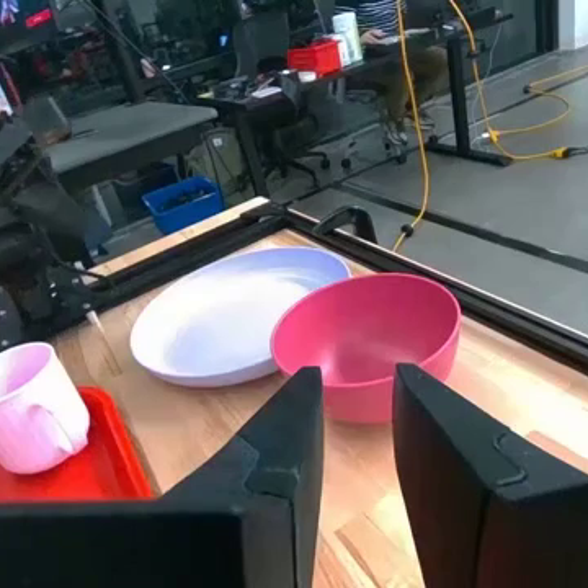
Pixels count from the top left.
### Horizontal alignment with the cup located at (17, 397) requires moving which way, left or right?
a: right
b: left
b

### How far is the dark pink bowl located at (379, 320) from where the fingertips are?
a: 36.9 cm
b: 17.5 cm
a

### How far forward along the gripper's pointing direction does the cup located at (17, 397) sit relative to the gripper's fingertips?
a: 26.7 cm
b: 124.3 cm
c: 44.6 cm
d: 74.5 cm
a

### On the wrist camera, does the arm need to shift up or down to be pointed dead at the cup located at (17, 397)?
a: down
b: up
a

